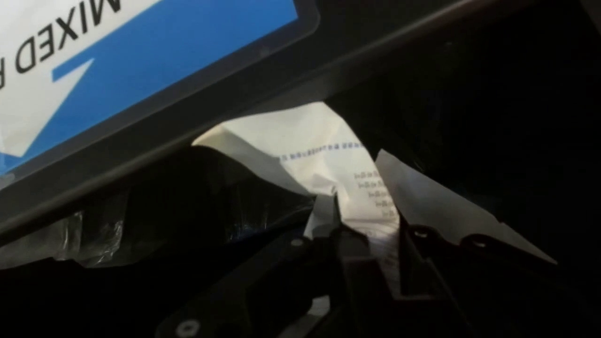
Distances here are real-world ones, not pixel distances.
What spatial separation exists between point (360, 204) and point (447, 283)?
47 millimetres

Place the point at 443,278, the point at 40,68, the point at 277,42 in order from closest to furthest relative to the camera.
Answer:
the point at 443,278, the point at 277,42, the point at 40,68

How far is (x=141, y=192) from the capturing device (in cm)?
39.5

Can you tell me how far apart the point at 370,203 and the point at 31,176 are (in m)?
0.148

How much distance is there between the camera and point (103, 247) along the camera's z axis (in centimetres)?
35.2

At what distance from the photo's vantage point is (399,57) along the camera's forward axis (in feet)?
0.366

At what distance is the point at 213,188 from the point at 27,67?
0.396 m

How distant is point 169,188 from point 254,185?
5.83 inches

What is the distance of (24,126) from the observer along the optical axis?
0.160 meters

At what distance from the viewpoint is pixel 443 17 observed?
0.101 meters

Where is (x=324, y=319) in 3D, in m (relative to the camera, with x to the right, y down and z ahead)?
(0.006, 0.038, 0.089)

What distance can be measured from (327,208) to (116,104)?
9.6 cm

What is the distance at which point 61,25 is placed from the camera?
0.163 meters

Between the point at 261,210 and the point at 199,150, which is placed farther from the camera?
the point at 261,210

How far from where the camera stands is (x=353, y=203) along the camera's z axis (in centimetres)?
13.4

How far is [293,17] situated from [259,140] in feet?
0.145

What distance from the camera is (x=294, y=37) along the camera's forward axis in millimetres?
115

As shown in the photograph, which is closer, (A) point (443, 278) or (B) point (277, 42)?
(A) point (443, 278)

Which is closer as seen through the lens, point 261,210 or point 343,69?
point 343,69

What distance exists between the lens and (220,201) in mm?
559

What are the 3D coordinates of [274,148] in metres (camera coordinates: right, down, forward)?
(-0.010, -0.008, 0.129)

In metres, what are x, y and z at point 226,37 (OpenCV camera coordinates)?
(-0.027, -0.049, 0.125)

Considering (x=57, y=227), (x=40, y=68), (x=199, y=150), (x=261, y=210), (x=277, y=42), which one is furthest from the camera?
(x=261, y=210)
